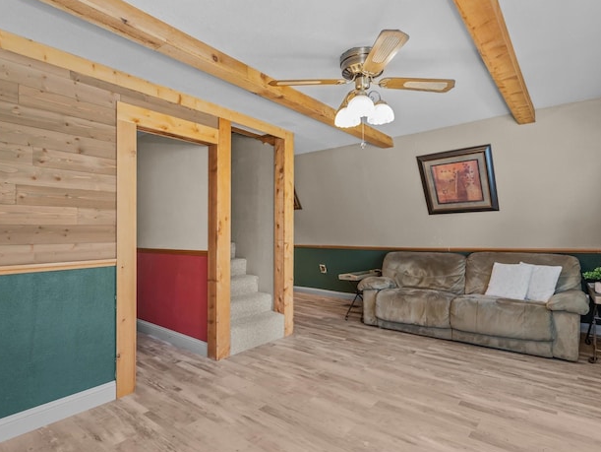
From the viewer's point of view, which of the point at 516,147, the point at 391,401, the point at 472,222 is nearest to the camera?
the point at 391,401

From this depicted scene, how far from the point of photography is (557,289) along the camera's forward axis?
3.79 meters

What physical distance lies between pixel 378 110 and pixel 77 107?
79.2 inches

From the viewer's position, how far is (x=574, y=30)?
7.25 ft

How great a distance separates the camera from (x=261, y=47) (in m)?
2.35

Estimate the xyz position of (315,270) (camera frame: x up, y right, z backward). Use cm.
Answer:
(-83, 28, -664)

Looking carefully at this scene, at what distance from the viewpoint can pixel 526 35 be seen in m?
2.27

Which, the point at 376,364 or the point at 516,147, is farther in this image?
the point at 516,147

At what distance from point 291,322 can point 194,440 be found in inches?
85.3

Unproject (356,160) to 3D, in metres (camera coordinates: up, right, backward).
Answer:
(0.94, 0.80, -5.08)

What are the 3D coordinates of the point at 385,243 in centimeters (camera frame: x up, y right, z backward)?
(-28, 134, -561)

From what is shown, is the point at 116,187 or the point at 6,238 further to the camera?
the point at 116,187

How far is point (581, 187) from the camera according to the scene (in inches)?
145

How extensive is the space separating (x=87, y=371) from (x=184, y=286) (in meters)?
1.35

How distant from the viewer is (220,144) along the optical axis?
333 centimetres

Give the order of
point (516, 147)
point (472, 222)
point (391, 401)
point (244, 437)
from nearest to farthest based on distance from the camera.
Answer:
point (244, 437)
point (391, 401)
point (516, 147)
point (472, 222)

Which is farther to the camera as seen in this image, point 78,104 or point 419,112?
point 419,112

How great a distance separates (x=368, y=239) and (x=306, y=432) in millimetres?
3953

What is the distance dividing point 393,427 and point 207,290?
206cm

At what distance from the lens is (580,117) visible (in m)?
3.46

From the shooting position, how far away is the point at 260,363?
128 inches

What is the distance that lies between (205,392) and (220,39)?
2.49m

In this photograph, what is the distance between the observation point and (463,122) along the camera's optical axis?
4.00m
